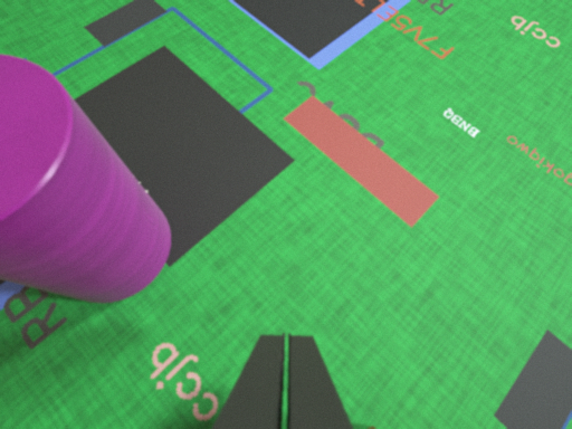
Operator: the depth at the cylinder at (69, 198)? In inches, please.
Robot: Approximately 3 inches.
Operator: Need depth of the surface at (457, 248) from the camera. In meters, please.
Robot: Approximately 0.15 meters.
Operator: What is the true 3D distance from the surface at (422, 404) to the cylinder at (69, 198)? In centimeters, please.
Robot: Approximately 14 centimeters.
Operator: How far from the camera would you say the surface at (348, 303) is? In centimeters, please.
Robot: Approximately 14 centimeters.
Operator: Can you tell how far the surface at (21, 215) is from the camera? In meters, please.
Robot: Approximately 0.07 meters.
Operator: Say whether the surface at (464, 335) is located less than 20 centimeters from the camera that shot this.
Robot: Yes.
